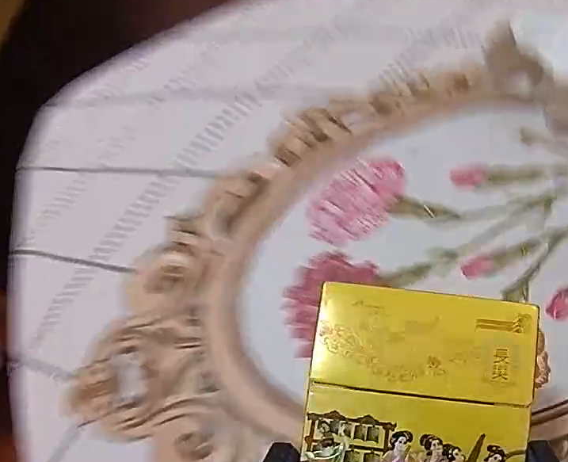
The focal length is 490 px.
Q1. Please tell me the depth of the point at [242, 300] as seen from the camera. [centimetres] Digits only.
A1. 21.5

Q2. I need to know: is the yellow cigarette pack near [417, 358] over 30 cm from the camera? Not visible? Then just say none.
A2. No

